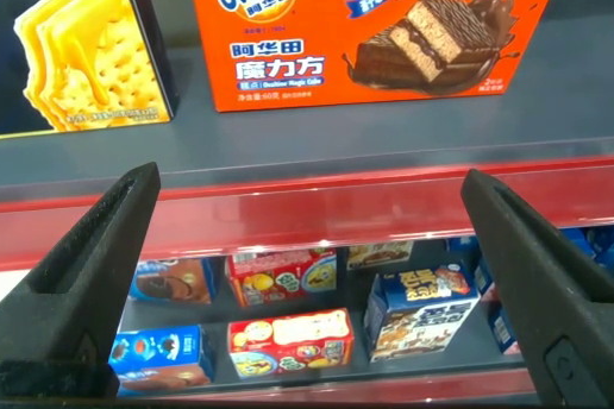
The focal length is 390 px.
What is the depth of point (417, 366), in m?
0.49
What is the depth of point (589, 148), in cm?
20.2
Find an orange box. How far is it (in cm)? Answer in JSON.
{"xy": [312, 43], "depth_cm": 20.0}
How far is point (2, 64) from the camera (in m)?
0.19
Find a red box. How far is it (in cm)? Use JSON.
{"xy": [281, 345], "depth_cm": 43.7}
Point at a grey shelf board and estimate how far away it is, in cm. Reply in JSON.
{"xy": [577, 109], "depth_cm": 21.9}
